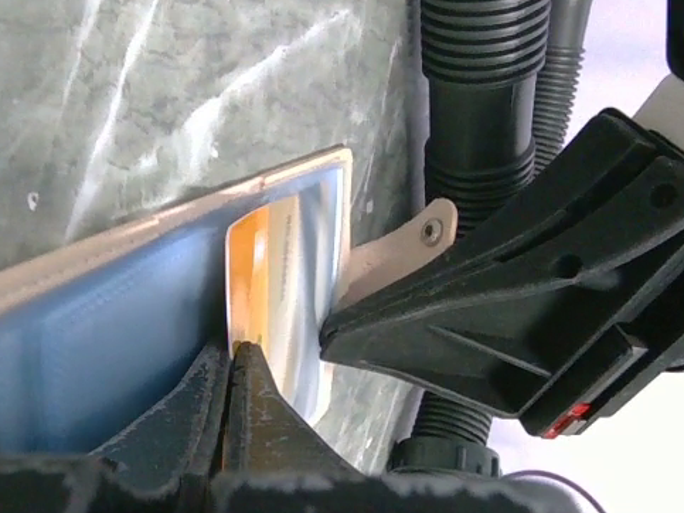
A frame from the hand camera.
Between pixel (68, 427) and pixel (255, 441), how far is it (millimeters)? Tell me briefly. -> As the crow flies, pixel (255, 441) to pixel (68, 427) is 42 millimeters.
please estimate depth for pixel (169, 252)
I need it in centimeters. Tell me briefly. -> From where the picture was taken, pixel (169, 252) is about 12.4 centimeters away.
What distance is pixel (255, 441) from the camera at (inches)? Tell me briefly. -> The estimated depth of pixel (255, 441) from the camera is 3.2 inches.
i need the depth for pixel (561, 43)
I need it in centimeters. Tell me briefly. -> Pixel (561, 43) sits 42.6 centimeters from the camera.
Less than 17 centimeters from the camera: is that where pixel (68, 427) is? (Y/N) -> Y
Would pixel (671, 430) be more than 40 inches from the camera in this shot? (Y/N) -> N
